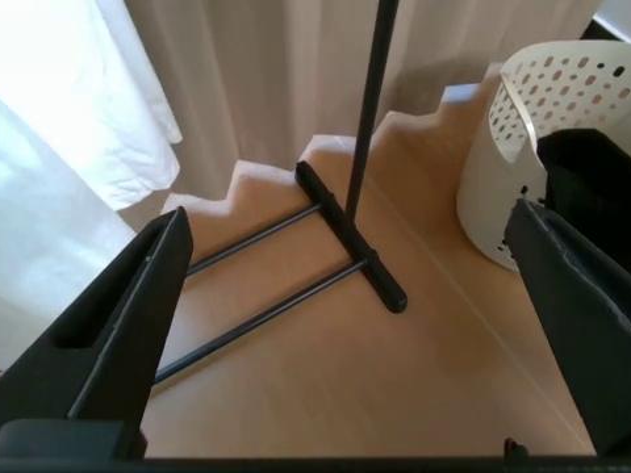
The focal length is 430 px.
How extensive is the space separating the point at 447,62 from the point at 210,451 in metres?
0.913

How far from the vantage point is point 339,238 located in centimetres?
90.8

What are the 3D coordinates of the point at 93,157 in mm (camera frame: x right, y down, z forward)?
(-257, -93, 493)

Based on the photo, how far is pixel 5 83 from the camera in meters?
0.362

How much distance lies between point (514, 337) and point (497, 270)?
0.143 metres

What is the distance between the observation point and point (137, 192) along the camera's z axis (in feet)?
1.892

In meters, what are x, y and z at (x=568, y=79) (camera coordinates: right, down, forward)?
(0.507, -0.315, 0.838)

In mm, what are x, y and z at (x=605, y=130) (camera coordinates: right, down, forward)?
(608, -222, 876)

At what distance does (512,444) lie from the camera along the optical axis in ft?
2.332

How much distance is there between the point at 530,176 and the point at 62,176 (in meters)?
0.599

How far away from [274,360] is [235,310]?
124mm

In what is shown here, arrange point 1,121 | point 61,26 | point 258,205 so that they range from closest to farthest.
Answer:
1. point 1,121
2. point 61,26
3. point 258,205

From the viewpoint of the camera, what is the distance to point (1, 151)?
0.316 m

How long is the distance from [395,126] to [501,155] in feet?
1.504

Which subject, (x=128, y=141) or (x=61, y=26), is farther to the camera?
(x=128, y=141)

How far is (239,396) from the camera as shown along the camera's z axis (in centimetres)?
74.7

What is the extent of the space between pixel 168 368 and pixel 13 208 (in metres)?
0.487

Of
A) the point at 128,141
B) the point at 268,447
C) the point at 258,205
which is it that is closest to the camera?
the point at 128,141

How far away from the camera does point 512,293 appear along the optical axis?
2.821ft

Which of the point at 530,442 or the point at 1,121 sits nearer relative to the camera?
the point at 1,121

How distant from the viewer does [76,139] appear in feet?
1.508

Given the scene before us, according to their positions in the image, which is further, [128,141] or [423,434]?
[423,434]

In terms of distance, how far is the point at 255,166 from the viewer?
3.276 feet
